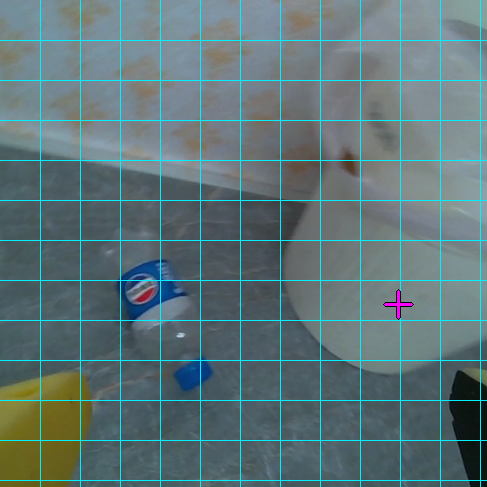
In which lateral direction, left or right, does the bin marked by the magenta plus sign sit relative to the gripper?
Right.
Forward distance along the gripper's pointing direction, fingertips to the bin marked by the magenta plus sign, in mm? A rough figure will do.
208 mm.
